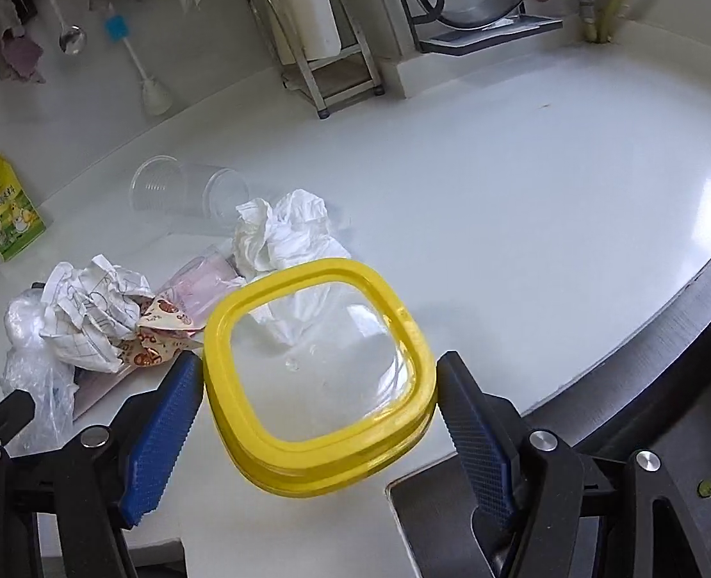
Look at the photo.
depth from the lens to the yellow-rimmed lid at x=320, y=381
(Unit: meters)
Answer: ~0.181 metres
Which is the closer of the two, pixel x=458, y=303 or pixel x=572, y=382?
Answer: pixel x=572, y=382
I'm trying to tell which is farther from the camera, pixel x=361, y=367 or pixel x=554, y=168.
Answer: pixel x=554, y=168
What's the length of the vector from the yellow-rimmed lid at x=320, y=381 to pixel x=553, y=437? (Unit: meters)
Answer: ~0.122 metres
